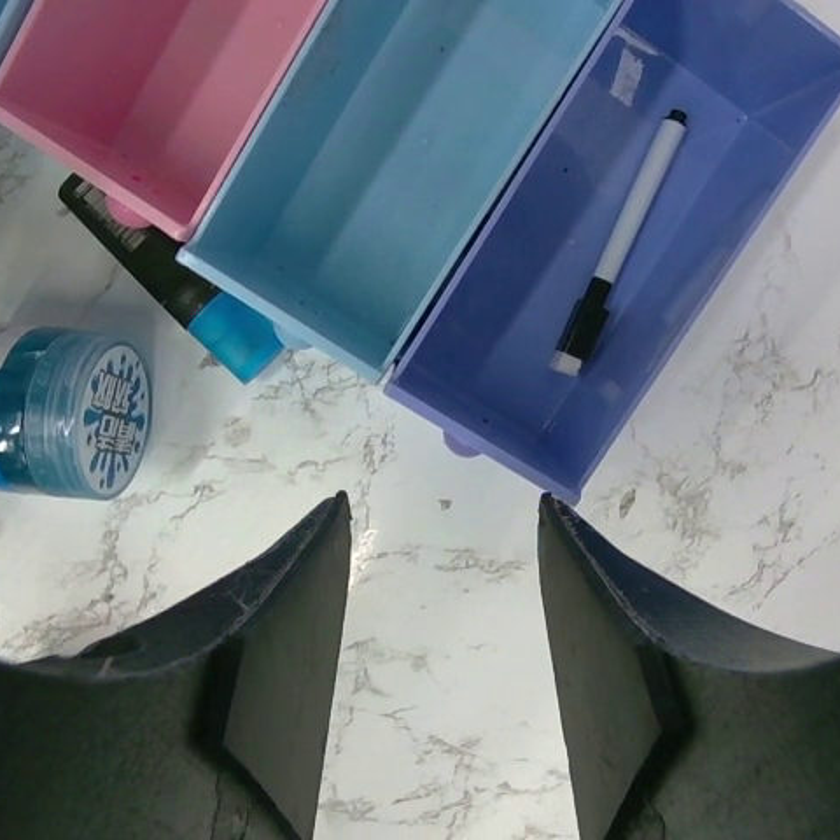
Robot, is the pink bin at x=146, y=95 under 12cm from your finger tips? (Y/N)
=> N.
What lateral offset do the fingertips have to make up to be aligned with the purple-blue bin at x=756, y=70? Tell me briefly.
=> Probably 10.9cm right.
Project the fingertip-to-purple-blue bin at x=756, y=70 vector onto the approach axis: how long is it? Tell me briefly.
=> Still 16.4cm.
